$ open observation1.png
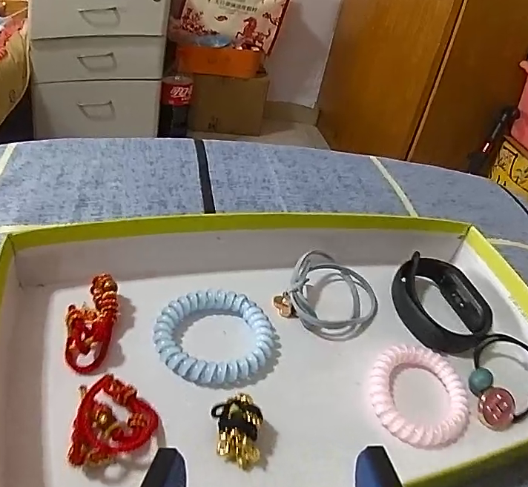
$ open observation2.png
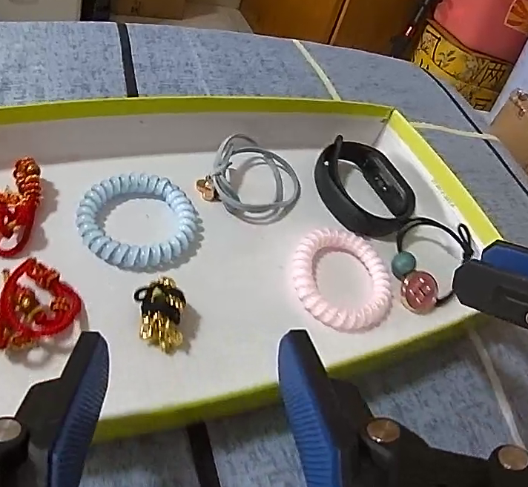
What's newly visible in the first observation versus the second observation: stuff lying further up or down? up
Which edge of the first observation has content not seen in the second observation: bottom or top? top
